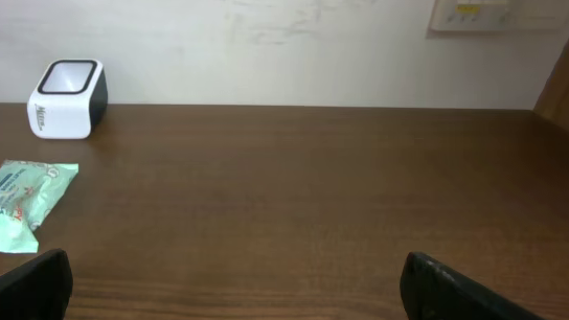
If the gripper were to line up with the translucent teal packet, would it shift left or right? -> left
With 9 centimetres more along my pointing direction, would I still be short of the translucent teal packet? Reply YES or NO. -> YES
